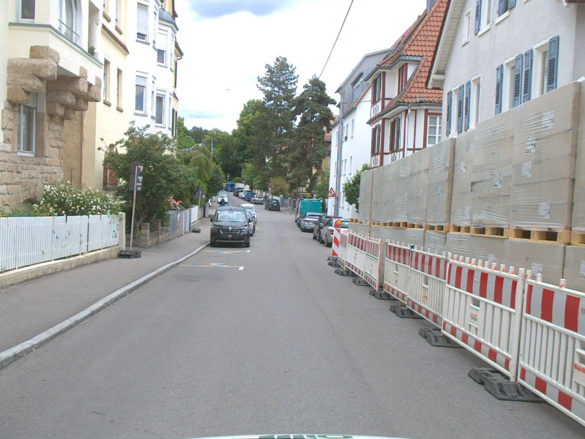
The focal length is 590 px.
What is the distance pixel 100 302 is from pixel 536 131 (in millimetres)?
6933

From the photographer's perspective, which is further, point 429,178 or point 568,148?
point 429,178

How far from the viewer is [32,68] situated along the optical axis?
46.8 ft

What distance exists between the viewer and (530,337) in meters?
5.44

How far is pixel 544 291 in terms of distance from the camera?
5230mm

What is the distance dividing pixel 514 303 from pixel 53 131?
1524cm

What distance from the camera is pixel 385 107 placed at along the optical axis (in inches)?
1348

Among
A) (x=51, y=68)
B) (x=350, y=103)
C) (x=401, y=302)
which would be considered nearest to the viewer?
(x=401, y=302)

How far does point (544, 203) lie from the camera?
569cm

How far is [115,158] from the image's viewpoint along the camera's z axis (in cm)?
2196

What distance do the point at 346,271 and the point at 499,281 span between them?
10.00 meters

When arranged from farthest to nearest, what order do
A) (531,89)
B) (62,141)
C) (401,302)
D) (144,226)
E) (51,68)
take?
(144,226), (62,141), (531,89), (51,68), (401,302)

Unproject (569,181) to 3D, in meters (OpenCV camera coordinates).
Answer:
(2.42, -0.32, 5.23)

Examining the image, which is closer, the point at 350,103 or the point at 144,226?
the point at 144,226

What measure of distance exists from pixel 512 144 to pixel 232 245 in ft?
72.1

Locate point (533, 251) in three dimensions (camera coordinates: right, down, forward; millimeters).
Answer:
(2344, 296, 5820)

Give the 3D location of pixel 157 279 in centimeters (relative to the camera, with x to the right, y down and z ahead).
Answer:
(-311, 131, 1353)

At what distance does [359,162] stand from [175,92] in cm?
1487

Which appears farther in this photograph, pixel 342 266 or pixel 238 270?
pixel 342 266

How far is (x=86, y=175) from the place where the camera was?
2194 cm

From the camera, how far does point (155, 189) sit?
21.8 m

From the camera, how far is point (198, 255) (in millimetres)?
21504

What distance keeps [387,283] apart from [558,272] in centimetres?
662
